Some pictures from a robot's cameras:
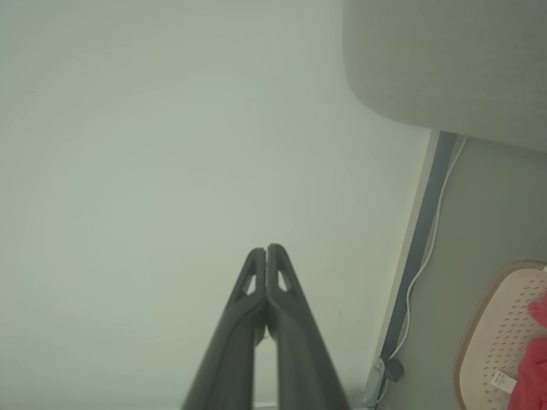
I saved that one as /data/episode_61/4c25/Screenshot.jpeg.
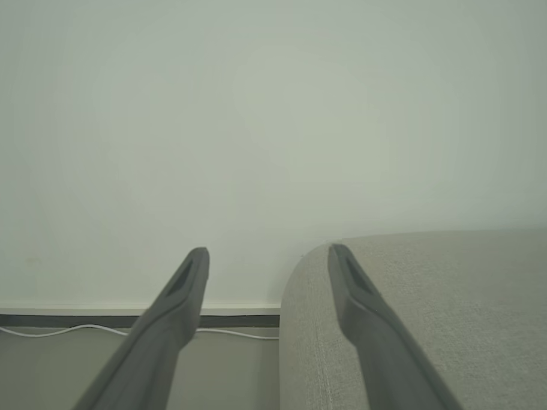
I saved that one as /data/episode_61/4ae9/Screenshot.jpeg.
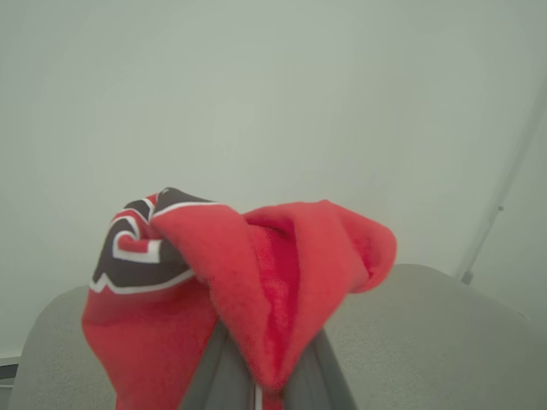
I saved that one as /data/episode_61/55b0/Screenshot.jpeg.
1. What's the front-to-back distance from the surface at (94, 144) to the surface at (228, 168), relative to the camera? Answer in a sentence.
The depth gap between the surface at (94, 144) and the farther surface at (228, 168) is 14.1cm.
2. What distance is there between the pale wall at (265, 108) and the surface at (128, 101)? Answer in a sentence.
The estimated distance from the surface at (128, 101) to the pale wall at (265, 108) is 29.2cm.
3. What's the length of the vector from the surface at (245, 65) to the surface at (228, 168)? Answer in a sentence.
The actual distance between the surface at (245, 65) and the surface at (228, 168) is close to 22.6cm.
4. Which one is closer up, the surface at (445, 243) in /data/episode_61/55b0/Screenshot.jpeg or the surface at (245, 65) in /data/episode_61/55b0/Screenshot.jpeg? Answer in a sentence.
Out of the surface at (445, 243) in /data/episode_61/55b0/Screenshot.jpeg and the surface at (245, 65) in /data/episode_61/55b0/Screenshot.jpeg, closest to the camera is the surface at (245, 65) in /data/episode_61/55b0/Screenshot.jpeg.
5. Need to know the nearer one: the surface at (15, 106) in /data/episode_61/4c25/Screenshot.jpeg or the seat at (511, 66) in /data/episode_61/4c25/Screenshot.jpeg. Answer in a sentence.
Of the surface at (15, 106) in /data/episode_61/4c25/Screenshot.jpeg and the seat at (511, 66) in /data/episode_61/4c25/Screenshot.jpeg, the shallower in depth is the seat at (511, 66) in /data/episode_61/4c25/Screenshot.jpeg.
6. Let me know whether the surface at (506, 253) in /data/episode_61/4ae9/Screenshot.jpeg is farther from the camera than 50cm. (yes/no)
No
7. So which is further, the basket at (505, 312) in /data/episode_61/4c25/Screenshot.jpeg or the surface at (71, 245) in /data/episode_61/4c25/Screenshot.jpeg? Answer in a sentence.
Of the two, the basket at (505, 312) in /data/episode_61/4c25/Screenshot.jpeg and the surface at (71, 245) in /data/episode_61/4c25/Screenshot.jpeg, the farther is the surface at (71, 245) in /data/episode_61/4c25/Screenshot.jpeg.
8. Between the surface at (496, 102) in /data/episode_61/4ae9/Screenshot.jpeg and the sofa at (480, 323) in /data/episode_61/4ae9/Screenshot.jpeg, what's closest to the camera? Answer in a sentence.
When the surface at (496, 102) in /data/episode_61/4ae9/Screenshot.jpeg and the sofa at (480, 323) in /data/episode_61/4ae9/Screenshot.jpeg are compared by distance to the camera, the closer is the sofa at (480, 323) in /data/episode_61/4ae9/Screenshot.jpeg.
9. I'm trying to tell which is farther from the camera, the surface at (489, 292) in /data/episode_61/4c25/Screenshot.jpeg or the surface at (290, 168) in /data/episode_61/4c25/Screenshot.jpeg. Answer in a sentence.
For the surface at (489, 292) in /data/episode_61/4c25/Screenshot.jpeg versus the surface at (290, 168) in /data/episode_61/4c25/Screenshot.jpeg, the deeper object is the surface at (290, 168) in /data/episode_61/4c25/Screenshot.jpeg.
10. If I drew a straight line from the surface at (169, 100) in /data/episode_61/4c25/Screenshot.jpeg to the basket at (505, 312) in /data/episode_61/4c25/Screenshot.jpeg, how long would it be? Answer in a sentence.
The distance from the surface at (169, 100) in /data/episode_61/4c25/Screenshot.jpeg to the basket at (505, 312) in /data/episode_61/4c25/Screenshot.jpeg is 69.3cm.
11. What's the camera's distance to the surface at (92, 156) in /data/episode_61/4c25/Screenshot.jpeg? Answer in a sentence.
Along the camera's viewing axis, the surface at (92, 156) in /data/episode_61/4c25/Screenshot.jpeg is 61.4cm out.
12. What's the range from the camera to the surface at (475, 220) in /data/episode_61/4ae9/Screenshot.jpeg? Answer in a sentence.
The range from the camera to the surface at (475, 220) in /data/episode_61/4ae9/Screenshot.jpeg is 58.6cm.
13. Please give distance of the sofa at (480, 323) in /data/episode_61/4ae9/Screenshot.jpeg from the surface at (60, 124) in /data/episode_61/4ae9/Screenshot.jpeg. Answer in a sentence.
The actual distance between the sofa at (480, 323) in /data/episode_61/4ae9/Screenshot.jpeg and the surface at (60, 124) in /data/episode_61/4ae9/Screenshot.jpeg is close to 65.5cm.
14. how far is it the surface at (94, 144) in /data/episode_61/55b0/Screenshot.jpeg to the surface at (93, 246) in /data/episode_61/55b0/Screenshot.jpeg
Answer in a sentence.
The vector from the surface at (94, 144) in /data/episode_61/55b0/Screenshot.jpeg to the surface at (93, 246) in /data/episode_61/55b0/Screenshot.jpeg has a length of 22.6cm.
